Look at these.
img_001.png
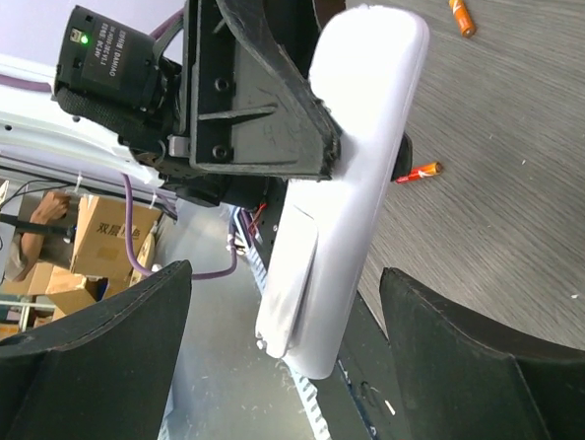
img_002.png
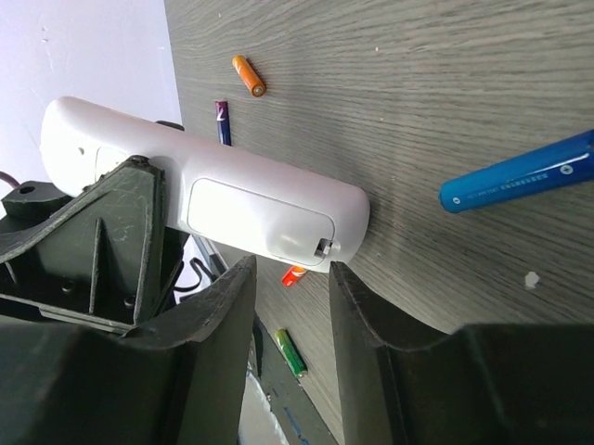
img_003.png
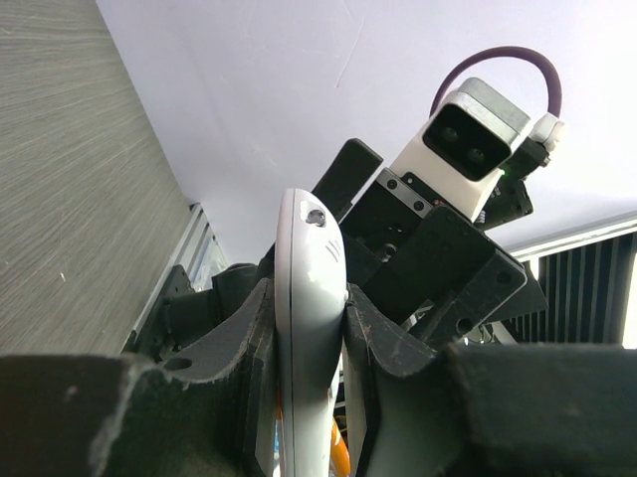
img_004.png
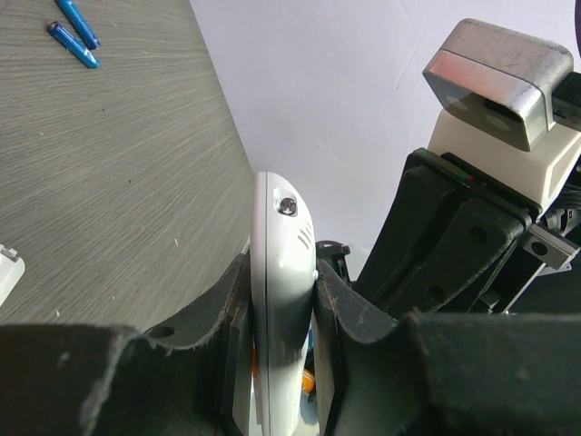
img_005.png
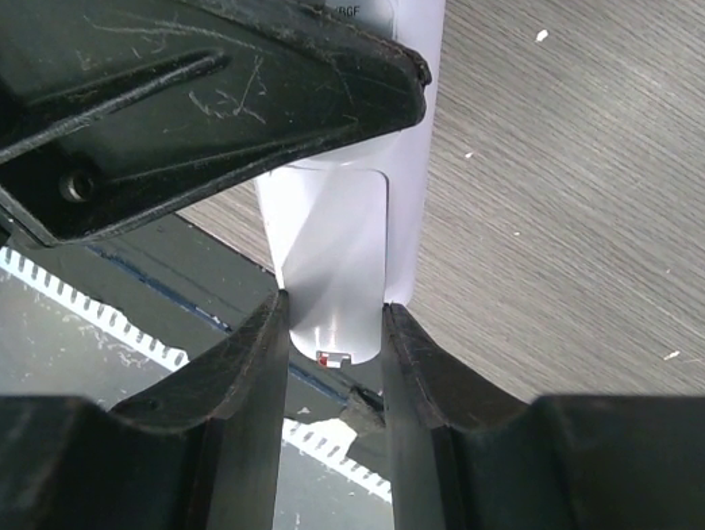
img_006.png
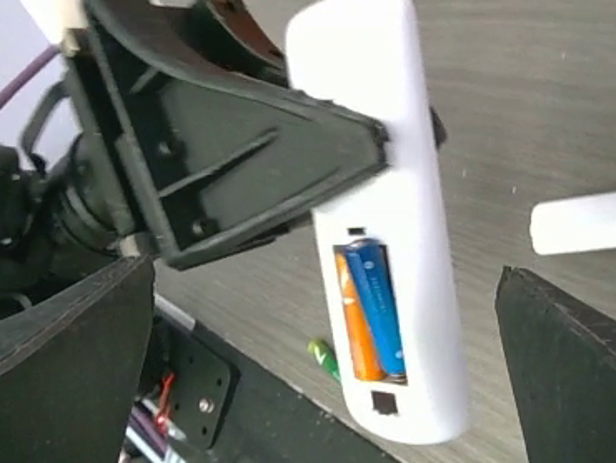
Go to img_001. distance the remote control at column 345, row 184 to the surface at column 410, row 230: 22.2 centimetres
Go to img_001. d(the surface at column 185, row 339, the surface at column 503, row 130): 57.3 centimetres
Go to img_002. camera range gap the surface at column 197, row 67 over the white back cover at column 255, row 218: 26.1 centimetres
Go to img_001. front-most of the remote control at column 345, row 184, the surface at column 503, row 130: the remote control at column 345, row 184
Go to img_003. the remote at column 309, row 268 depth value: 9.6 centimetres
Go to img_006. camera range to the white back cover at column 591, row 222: 31.9 centimetres
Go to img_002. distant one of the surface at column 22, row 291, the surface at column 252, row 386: the surface at column 252, row 386
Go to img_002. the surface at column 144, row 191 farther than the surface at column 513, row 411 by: 10.8 centimetres
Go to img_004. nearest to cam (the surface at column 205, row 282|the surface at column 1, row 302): the surface at column 1, row 302
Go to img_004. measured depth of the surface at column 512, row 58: 11.2 centimetres
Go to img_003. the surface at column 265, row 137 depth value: 67.2 centimetres
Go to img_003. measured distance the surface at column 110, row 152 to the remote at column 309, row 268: 45.7 centimetres
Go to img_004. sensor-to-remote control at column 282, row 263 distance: 10.3 centimetres
